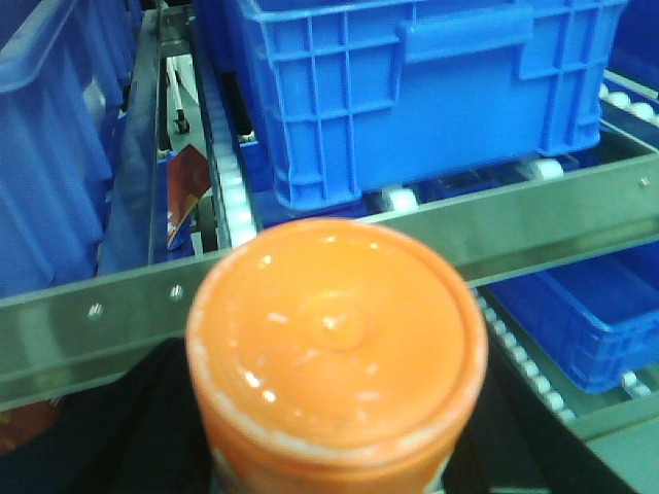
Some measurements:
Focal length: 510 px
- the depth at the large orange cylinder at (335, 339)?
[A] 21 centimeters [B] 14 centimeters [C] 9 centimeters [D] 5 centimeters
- C
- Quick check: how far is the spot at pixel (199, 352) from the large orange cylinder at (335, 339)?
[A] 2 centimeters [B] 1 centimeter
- A
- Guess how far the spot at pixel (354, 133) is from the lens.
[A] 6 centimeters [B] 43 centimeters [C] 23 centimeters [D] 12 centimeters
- B
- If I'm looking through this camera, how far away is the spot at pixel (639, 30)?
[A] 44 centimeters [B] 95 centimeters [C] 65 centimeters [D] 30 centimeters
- C
